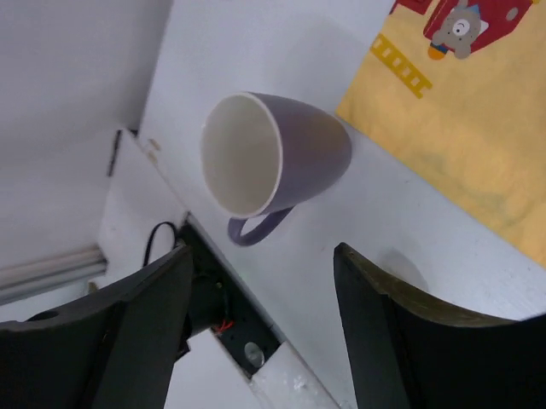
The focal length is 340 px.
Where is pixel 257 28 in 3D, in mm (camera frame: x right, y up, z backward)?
(-17, 171, -320)

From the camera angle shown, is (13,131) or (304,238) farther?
(13,131)

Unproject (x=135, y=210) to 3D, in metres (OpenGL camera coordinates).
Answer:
(-0.225, -0.005, -0.543)

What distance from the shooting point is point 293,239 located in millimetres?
336

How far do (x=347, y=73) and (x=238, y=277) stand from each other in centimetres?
25.4

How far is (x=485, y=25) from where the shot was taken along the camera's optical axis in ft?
0.67

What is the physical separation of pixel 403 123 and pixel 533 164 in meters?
0.08

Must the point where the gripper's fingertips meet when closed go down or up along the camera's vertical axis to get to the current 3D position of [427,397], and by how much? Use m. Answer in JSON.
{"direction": "down", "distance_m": 0.017}

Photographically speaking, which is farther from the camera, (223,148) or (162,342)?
(223,148)

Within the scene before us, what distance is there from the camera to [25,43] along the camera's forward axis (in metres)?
0.37

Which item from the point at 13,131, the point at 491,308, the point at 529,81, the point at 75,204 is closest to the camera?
the point at 529,81

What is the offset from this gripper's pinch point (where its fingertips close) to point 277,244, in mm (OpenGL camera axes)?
(8, -19, -202)

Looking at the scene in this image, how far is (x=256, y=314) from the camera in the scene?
15.05 inches

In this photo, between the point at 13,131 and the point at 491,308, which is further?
the point at 13,131

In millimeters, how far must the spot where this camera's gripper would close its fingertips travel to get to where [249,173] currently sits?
114

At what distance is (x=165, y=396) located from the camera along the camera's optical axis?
4.35 inches

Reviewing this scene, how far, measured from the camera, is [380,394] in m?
0.09

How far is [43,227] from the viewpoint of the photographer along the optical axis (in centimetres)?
56.4

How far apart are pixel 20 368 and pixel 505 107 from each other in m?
0.25

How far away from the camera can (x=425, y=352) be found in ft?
0.19

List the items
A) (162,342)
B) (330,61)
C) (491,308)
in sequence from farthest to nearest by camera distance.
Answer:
(330,61) > (491,308) > (162,342)

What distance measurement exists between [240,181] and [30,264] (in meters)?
0.53

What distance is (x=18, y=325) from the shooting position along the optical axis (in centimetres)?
6.4

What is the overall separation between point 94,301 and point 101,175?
0.55 m

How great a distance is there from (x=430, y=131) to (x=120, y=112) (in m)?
0.44

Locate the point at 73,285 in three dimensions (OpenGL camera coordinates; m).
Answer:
(-0.389, -0.153, -0.646)

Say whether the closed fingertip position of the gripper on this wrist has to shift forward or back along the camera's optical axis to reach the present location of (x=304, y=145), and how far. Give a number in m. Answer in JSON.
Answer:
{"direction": "forward", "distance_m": 0.064}
